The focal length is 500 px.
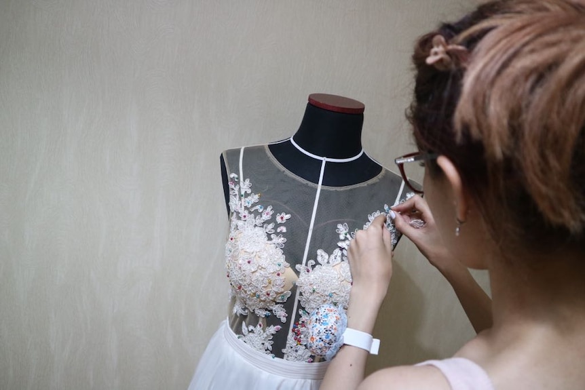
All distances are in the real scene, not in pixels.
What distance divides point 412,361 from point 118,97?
4.81 ft

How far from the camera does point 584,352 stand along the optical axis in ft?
1.96

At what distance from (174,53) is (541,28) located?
4.21 feet

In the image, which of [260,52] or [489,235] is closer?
[489,235]

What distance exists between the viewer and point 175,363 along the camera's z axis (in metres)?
1.85

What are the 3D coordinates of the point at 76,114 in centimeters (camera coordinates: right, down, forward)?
(-70, -26, 162)

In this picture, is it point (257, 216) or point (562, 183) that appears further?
point (257, 216)

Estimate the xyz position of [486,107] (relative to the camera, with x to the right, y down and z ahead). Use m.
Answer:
(0.21, -0.09, 0.54)

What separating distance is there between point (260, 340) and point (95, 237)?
2.78 feet

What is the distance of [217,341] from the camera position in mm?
1271

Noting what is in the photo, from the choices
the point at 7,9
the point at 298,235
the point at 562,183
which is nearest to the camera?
the point at 562,183

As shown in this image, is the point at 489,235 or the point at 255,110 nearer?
the point at 489,235

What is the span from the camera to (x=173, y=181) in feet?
5.63

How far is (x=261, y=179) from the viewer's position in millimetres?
1179

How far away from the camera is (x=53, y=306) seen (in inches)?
69.0

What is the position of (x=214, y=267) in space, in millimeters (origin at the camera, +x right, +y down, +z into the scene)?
(-280, 261, 1805)

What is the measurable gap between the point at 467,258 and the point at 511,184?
158 mm

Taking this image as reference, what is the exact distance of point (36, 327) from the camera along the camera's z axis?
1.76 m

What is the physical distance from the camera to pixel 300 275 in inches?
44.0

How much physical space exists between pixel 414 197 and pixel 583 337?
51 centimetres

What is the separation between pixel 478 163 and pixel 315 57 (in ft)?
3.83

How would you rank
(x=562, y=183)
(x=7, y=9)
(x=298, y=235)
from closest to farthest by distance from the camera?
(x=562, y=183)
(x=298, y=235)
(x=7, y=9)

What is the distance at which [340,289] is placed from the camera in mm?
1098
